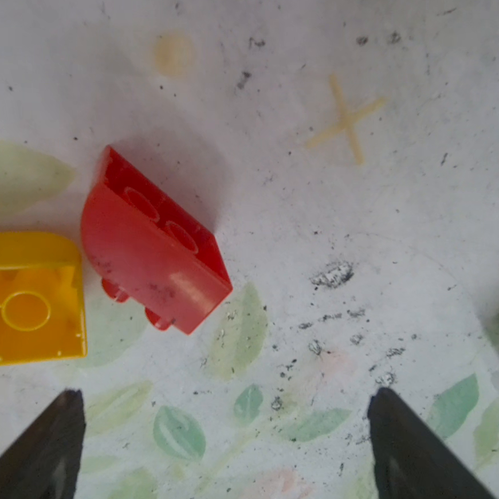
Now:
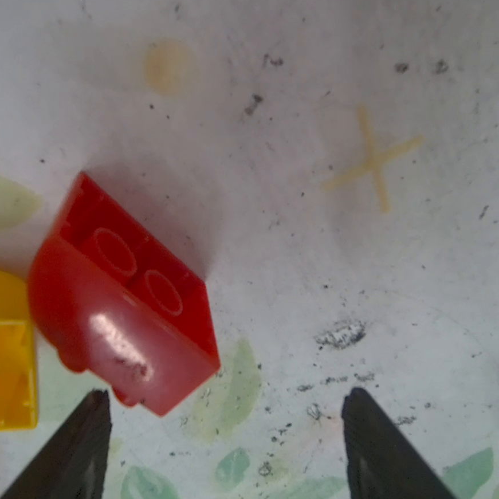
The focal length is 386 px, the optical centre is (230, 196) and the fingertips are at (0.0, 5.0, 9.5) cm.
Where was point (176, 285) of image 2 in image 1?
[191, 235]
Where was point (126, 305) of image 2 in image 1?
[158, 239]
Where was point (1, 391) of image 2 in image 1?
[56, 327]
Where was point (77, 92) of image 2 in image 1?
[100, 80]
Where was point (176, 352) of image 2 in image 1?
[198, 277]
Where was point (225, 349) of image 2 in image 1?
[234, 293]
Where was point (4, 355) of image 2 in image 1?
[58, 295]
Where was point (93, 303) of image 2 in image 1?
[132, 240]
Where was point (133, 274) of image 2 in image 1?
[157, 221]
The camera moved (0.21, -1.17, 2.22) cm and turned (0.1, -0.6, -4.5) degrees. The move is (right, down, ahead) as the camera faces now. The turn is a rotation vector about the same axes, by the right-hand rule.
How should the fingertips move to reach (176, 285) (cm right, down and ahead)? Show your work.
Same point in image 1: (191, 235)
Lens distortion: small
With the camera's turn undone = (191, 235) rotated by (-0.1, 0.6, 4.5) degrees = (192, 233)
Disparity in y = 233 - 285 = -52 px
Pixels from centre = 233 - 196 = 37 px
Depth = (focal length * move down - pixels from centre * move ahead) / disparity = (386 * (-1.17) - 37 * 2.22) / (-52) = (-451.62 - 82.14) / (-52) = -533.76 / (-52) = 10.3 cm
Right of the camera: about -1.4 cm
Down from the camera: about 2.2 cm
Offset = (right, down, depth) - fingertips = (-1.4, 2.2, 10.3) - (0.0, 5.0, 9.5) = (-1.4, -2.8, 0.8) cm
Between the fingers? no
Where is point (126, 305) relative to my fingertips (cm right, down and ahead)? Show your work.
Same point in image 1: (158, 239)
Lens distortion: small
With the camera's turn undone = (158, 239) rotated by (-0.1, 0.6, 4.5) degrees = (159, 234)
Disparity in y = 234 - 305 = -71 px
Pixels from centre = 234 - 196 = 38 px
Depth = (focal length * move down - pixels from centre * move ahead) / disparity = (386 * (-1.17) - 38 * 2.22) / (-71) = (-451.62 - 84.36) / (-71) = -535.98 / (-71) = 7.5 cm
Right of the camera = (x - centre x) * depth / focal length = (126 - 230) * 7.5 / 386 = -2.0 cm
Down from the camera = (y - centre y) * depth / focal length = (305 - 196) * 7.5 / 386 = 2.1 cm
Offset = (right, down, depth) - fingertips = (-2.0, 2.1, 7.5) - (0.0, 5.0, 9.5) = (-2.0, -2.9, -2.0) cm
Between the fingers? no
